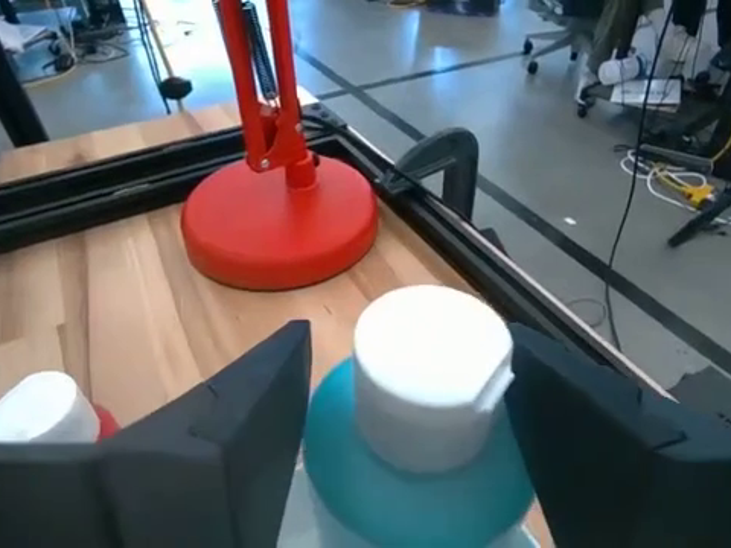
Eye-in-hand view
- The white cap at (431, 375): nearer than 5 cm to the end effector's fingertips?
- Yes.
